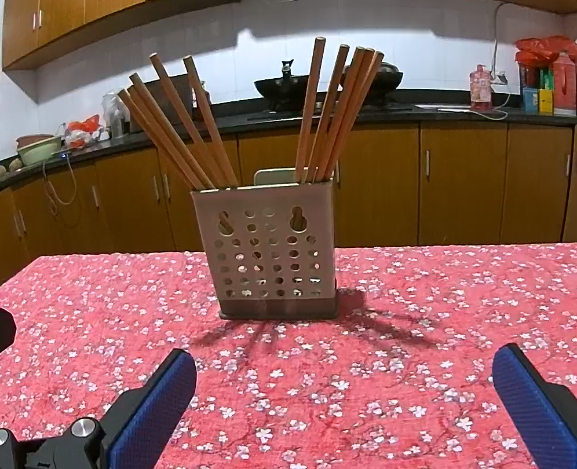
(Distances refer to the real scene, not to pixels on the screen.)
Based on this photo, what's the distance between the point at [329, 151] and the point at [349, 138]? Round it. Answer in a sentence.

The straight-line distance between the point at [329, 151] and the point at [349, 138] is 117cm.

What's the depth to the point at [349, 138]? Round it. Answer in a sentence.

The point at [349, 138] has a depth from the camera of 139cm.

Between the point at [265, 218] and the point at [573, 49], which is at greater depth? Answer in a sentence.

Of the point at [265, 218] and the point at [573, 49], the one sitting further away is the point at [573, 49].

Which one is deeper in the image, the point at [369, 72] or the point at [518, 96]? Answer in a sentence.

Checking the point at [518, 96] against the point at [369, 72], the farther from the camera turns out to be the point at [518, 96].

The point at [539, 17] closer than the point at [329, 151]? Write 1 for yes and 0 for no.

0

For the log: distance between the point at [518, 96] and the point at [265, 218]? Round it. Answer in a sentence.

Measured point to point, the point at [518, 96] and the point at [265, 218] are 205cm apart.

